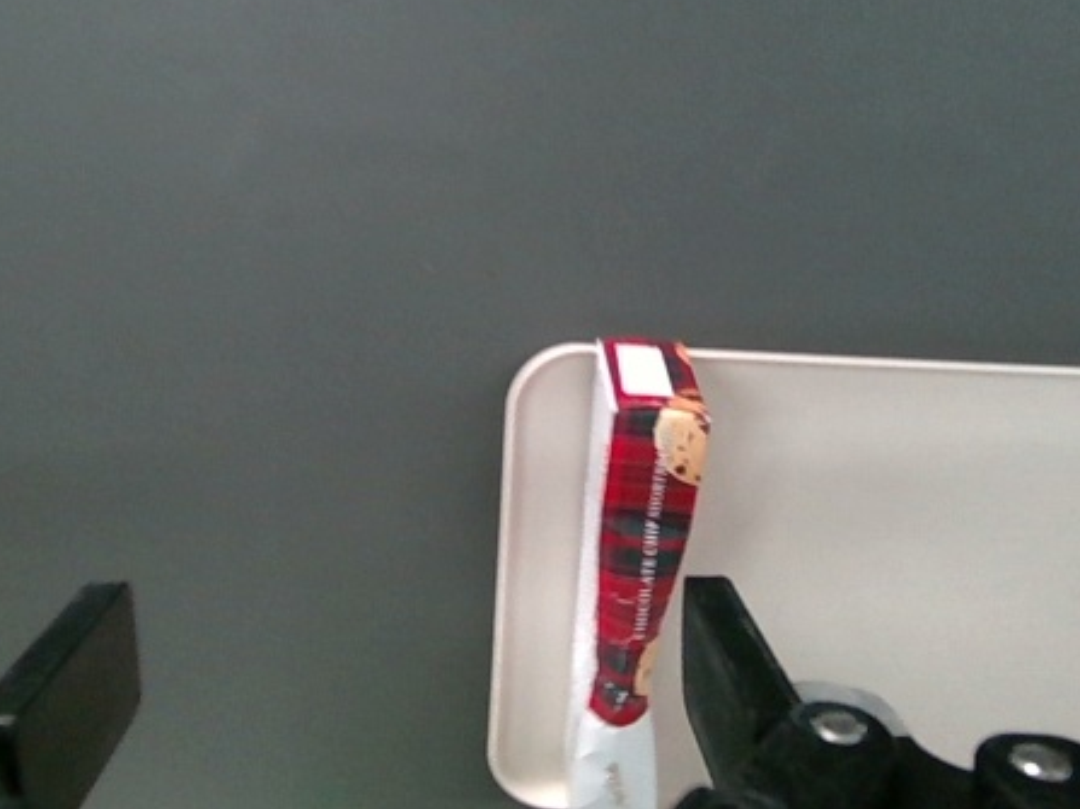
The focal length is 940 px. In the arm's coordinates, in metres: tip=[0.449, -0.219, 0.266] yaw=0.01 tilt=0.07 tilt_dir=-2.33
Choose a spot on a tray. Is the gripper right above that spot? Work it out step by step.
Tray: pixel (974, 537)
Where the gripper would land: (469, 264)
Error right in the image: about 0.258 m
Error up in the image: about -0.146 m
Image right, in the arm's axes = (cos(yaw), sin(yaw)) = (cos(0.01), sin(0.01)) = (1.000, 0.010)
Image up, in the arm's axes = (-sin(yaw), cos(yaw)) = (-0.010, 1.000)
Move = error right * image right + error up * image up = 0.258 * (1.000, 0.010) + (-0.146) * (-0.010, 1.000) = (0.259, -0.143) m
New position = tip + move = (0.449, -0.219) + (0.259, -0.143) = (0.708, -0.362) m
Distance to move = sqrt(0.259^2 + (-0.143)^2) = 0.296 m
Lined up (within 0.02 m)? 0.296 >= 0.02, so no
